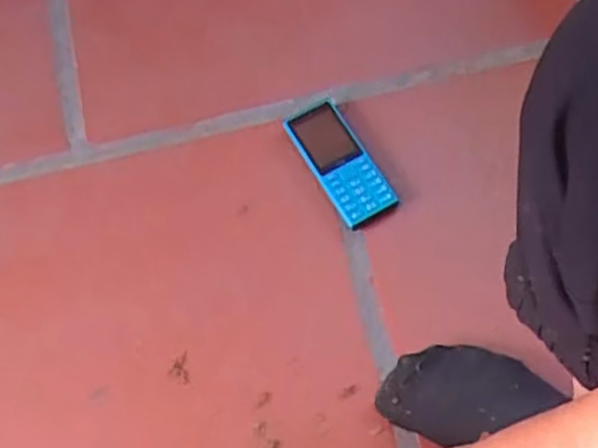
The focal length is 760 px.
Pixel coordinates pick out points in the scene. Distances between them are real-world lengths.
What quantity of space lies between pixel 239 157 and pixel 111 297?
0.552 feet

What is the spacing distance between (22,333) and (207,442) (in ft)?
0.603

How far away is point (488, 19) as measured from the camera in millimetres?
988

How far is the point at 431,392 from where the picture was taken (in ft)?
1.888

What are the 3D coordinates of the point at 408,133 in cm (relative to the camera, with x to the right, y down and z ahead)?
(10.2, -8.4, 70.3)

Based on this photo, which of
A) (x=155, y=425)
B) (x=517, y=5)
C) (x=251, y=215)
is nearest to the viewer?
(x=155, y=425)

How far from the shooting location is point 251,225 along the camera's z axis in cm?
68.6

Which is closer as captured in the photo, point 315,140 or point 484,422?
point 484,422

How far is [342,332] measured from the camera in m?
0.642

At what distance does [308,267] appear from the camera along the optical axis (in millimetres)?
665

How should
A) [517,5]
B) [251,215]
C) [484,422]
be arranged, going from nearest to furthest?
[484,422], [251,215], [517,5]

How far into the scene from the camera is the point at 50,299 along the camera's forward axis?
26.03 inches

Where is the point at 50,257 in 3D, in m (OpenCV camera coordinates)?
(-0.216, 0.030, 0.677)

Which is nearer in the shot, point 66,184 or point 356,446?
point 356,446

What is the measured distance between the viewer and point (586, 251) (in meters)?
0.258

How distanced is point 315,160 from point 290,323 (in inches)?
5.94

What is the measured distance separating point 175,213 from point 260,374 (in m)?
0.167

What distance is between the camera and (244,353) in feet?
2.111

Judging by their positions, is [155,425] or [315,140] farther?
[315,140]

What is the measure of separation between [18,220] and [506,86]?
458 millimetres

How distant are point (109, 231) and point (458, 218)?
310 mm

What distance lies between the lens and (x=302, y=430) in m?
0.608

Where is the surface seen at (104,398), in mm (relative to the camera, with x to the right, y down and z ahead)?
(-160, 144, 629)
